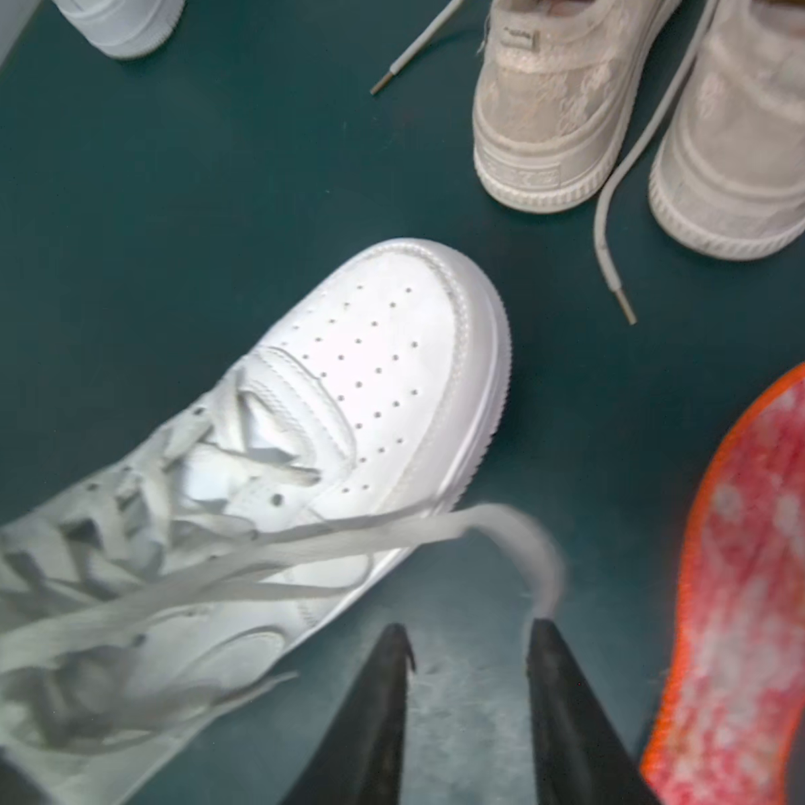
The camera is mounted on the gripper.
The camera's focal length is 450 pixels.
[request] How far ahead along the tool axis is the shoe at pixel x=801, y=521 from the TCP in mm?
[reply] 90mm
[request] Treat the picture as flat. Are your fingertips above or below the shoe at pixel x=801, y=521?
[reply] below
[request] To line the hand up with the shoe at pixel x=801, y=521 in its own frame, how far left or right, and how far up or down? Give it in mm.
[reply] right 144mm / down 43mm
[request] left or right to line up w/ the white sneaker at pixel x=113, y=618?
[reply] left
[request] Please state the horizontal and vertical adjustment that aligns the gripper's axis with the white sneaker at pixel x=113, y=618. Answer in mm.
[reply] left 107mm / down 28mm
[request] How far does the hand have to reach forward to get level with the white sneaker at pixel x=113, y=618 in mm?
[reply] 30mm
